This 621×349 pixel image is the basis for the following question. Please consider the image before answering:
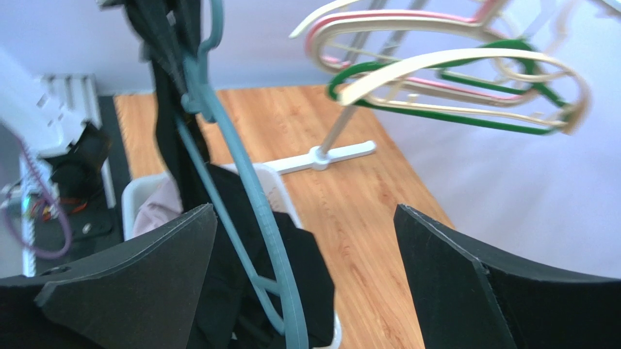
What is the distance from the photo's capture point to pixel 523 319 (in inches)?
2.41

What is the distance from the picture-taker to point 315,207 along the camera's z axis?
71.4 cm

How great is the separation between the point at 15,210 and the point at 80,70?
1.163ft

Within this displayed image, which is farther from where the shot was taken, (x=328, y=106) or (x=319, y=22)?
(x=328, y=106)

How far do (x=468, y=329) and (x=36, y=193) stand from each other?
2.214 feet

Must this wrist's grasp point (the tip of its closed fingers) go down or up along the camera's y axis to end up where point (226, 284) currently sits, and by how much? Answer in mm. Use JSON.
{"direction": "down", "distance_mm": 111}

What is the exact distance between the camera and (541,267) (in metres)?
0.073

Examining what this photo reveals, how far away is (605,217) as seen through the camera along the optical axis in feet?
1.838

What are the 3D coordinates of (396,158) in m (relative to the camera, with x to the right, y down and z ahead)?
(0.260, -0.043, 0.908)

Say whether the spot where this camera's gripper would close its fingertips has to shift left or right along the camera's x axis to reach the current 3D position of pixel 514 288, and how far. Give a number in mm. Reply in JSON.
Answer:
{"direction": "right", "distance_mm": 43}

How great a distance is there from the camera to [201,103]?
231mm

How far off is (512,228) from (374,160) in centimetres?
36.3

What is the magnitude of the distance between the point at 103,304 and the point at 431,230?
0.095 m

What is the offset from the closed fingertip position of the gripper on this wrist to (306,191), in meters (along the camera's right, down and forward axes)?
(0.001, 0.024, 0.584)

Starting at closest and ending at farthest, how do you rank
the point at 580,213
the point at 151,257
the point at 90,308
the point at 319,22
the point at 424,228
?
the point at 90,308 < the point at 151,257 < the point at 424,228 < the point at 319,22 < the point at 580,213

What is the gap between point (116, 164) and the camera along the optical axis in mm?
618

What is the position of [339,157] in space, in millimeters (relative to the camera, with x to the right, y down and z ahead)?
(85, -42, 810)

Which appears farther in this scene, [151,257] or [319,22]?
[319,22]

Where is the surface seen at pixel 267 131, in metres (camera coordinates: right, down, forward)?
(-0.101, -0.109, 0.805)

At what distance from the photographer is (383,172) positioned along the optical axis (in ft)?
2.806

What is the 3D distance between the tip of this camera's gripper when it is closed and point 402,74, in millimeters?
248

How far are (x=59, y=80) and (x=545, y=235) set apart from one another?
109.7 cm

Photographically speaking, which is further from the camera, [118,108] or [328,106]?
[328,106]

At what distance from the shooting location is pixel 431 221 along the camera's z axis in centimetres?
11.4

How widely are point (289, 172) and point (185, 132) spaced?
460 millimetres

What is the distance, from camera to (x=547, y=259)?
25.57 inches

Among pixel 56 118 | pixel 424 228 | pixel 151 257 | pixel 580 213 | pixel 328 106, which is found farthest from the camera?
pixel 328 106
